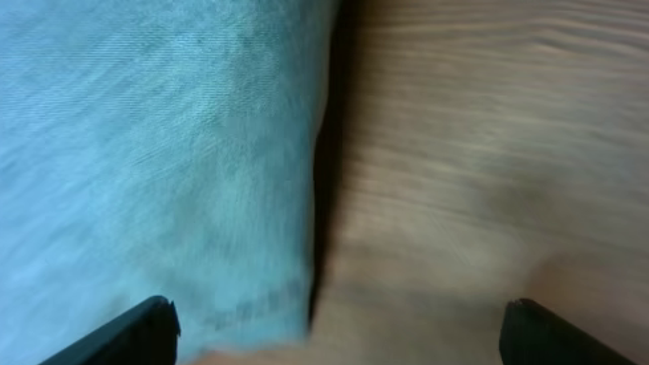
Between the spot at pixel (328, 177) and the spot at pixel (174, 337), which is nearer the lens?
spot at pixel (174, 337)
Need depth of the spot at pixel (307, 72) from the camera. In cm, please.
13.4
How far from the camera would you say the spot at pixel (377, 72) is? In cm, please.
16.9
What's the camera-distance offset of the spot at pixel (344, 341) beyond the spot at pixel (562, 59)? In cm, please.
2.5
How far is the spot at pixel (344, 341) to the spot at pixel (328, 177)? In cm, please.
6.4
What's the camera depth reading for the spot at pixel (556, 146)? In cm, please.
14.0
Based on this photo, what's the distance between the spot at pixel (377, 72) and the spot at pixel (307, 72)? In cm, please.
4.5
